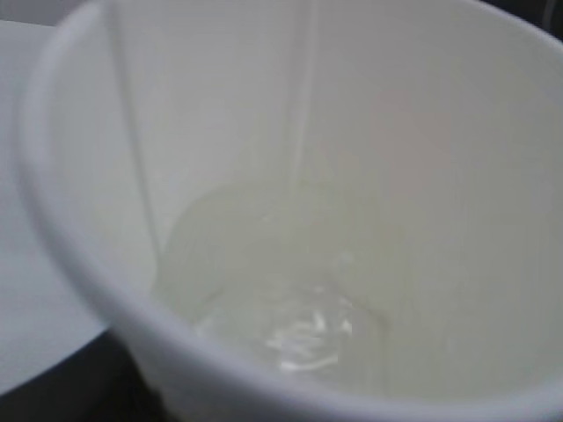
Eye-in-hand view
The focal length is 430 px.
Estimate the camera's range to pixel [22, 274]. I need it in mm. Approximately 199mm.
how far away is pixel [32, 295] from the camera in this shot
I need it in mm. Approximately 192mm.
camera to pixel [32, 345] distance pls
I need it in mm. Approximately 174mm.
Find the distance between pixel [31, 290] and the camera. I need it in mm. Approximately 193mm.
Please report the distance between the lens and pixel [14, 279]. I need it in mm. Approximately 196mm.
